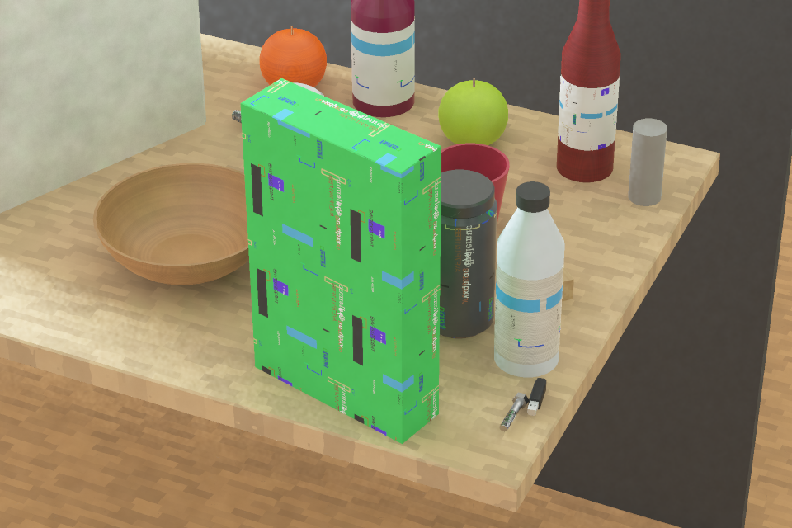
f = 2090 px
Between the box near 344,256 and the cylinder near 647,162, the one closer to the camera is the box.
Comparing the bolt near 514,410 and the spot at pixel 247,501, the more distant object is the spot at pixel 247,501.
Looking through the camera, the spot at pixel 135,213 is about 210 cm away.
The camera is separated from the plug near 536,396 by 188 cm.
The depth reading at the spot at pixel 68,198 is 217 cm.
